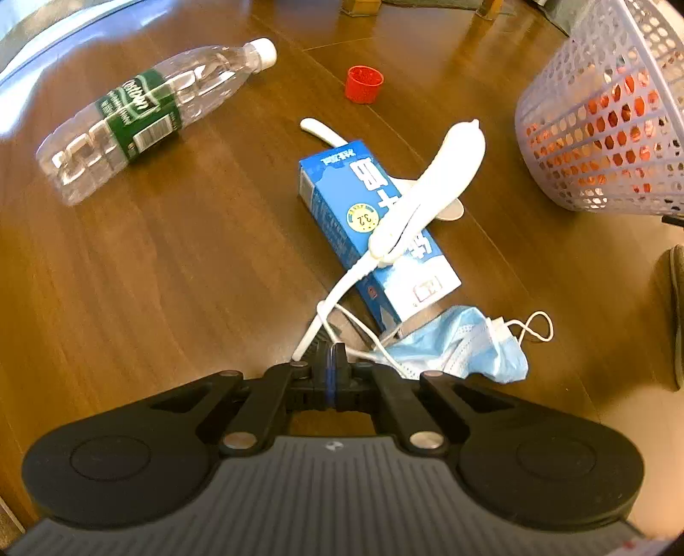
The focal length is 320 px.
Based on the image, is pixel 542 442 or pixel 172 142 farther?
pixel 172 142

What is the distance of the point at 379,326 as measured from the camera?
0.690 feet

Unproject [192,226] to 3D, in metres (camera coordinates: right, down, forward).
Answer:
(-0.104, -0.035, 0.216)

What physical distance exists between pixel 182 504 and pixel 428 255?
7.19 inches

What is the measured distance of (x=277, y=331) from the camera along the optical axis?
0.202 metres

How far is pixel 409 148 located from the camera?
0.907ft

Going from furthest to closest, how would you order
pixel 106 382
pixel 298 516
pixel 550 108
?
pixel 550 108
pixel 106 382
pixel 298 516

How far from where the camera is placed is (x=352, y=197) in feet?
0.645

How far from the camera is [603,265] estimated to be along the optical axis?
0.283 metres

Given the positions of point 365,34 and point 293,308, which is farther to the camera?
point 365,34

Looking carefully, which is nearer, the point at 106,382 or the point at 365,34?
the point at 106,382

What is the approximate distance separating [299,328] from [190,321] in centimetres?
7.3

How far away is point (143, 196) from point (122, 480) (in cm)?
23.2

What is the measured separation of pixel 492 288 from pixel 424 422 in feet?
0.680

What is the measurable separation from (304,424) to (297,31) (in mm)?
434

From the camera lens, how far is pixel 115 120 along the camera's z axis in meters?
0.173

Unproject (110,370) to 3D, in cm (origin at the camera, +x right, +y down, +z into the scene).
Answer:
(-15.3, 6.6, 17.1)

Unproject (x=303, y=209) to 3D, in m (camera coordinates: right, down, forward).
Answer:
(-0.023, -0.048, 0.234)

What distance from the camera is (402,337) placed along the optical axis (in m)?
0.213

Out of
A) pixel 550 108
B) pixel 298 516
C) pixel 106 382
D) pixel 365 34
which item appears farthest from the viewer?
pixel 365 34

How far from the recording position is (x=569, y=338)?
240 mm

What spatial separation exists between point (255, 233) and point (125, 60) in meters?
0.325

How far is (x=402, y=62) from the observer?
1.086ft
